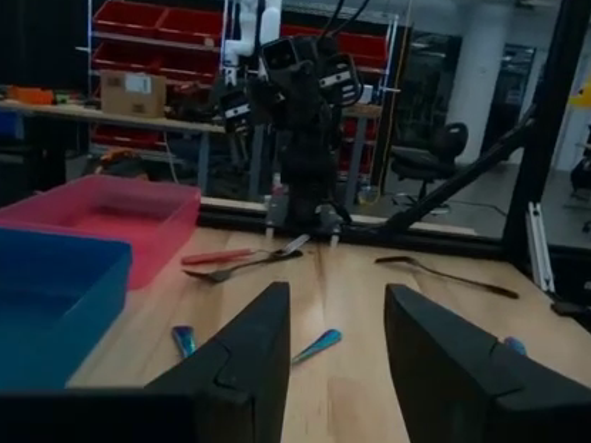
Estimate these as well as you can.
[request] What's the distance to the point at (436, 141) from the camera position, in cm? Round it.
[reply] Around 321 cm
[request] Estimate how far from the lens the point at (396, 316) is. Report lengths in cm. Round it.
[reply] Around 10 cm
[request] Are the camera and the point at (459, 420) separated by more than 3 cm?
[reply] Yes
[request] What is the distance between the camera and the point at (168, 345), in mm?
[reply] Around 432 mm
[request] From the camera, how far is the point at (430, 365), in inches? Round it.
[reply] Around 3 in
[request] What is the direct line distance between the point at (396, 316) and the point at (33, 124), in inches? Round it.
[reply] Around 129 in
